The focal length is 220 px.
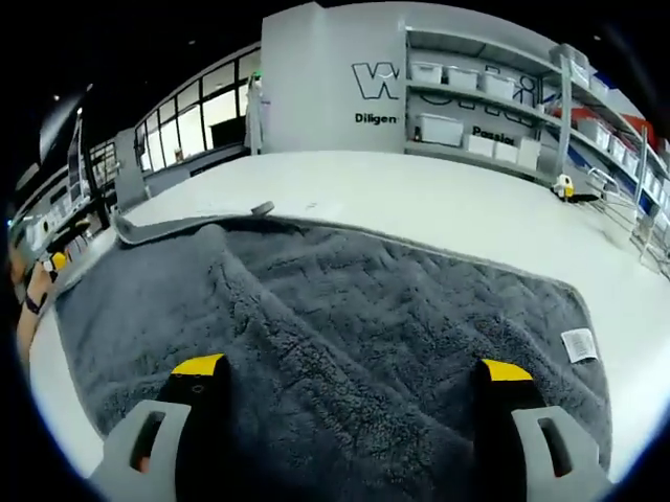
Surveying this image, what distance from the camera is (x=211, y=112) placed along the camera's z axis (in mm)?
2874

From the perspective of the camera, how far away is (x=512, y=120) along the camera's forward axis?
4.970 ft

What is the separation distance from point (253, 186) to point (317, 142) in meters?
2.29

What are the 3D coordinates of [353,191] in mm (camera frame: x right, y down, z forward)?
(8, -120, 367)

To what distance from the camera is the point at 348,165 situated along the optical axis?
552 mm

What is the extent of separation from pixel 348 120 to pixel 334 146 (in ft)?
1.19

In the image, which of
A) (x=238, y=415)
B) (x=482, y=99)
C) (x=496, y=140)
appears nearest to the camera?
(x=238, y=415)

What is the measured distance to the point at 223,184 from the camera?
0.49m

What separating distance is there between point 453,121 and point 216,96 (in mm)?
3986

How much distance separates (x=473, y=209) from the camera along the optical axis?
12.35 inches

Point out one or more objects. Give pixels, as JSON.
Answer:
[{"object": "raised fold ridge", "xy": [263, 304]}, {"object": "towel", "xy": [420, 304]}, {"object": "white label", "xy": [577, 342]}]

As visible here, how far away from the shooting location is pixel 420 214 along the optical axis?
289 mm

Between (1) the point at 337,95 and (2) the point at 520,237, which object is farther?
(1) the point at 337,95

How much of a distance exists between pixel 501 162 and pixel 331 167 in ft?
5.75

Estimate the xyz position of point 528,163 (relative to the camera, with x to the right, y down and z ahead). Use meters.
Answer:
(1.682, -0.926, 1.422)

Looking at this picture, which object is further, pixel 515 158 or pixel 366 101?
pixel 366 101

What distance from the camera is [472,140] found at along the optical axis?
1.45 metres

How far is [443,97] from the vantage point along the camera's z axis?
1678 mm
